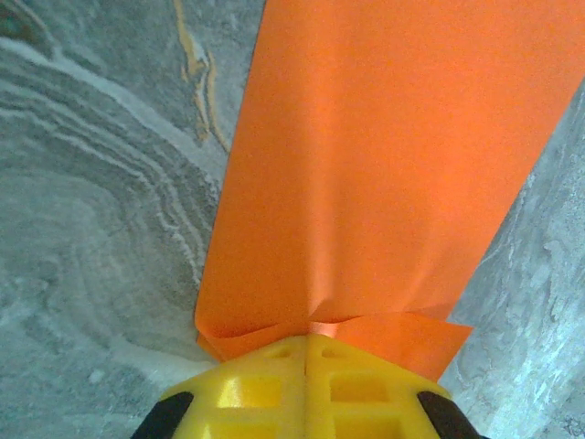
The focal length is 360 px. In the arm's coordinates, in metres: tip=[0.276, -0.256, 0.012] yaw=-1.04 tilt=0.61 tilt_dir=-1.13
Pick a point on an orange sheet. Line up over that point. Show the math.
Orange sheet: pixel (397, 123)
Going straight down, the gripper lands at: (300, 353)
Offset right in the picture ≈ 0.025 m
Offset up in the picture ≈ 0.056 m
Picture right, in the arm's axes = (cos(yaw), sin(yaw)) = (cos(-1.04), sin(-1.04)) = (0.506, -0.862)
Picture up, in the arm's axes = (-sin(yaw), cos(yaw)) = (0.862, 0.506)
Move = offset right * picture right + offset up * picture up = 0.025 * (0.506, -0.862) + 0.056 * (0.862, 0.506) = (0.061, 0.007) m
Goal = tip + move = (0.276, -0.256) + (0.061, 0.007) = (0.337, -0.249) m
Distance to move = sqrt(0.061^2 + 0.007^2) = 0.061 m
Already lined up (within 0.02 m)? 0.061 >= 0.02, so no
